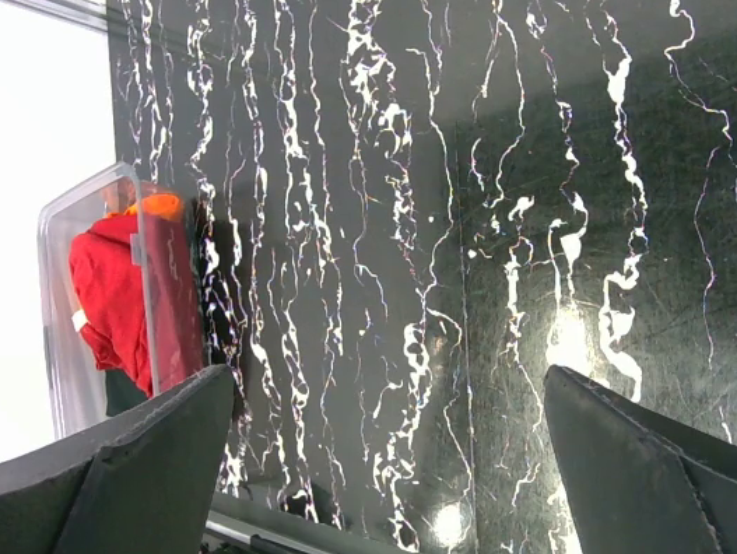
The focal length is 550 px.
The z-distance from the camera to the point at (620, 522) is 98 mm.
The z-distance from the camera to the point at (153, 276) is 621 mm.
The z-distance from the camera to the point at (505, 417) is 409 mm.
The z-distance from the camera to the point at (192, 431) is 120 mm.
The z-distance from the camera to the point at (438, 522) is 452 mm.
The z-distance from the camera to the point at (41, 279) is 785 mm.
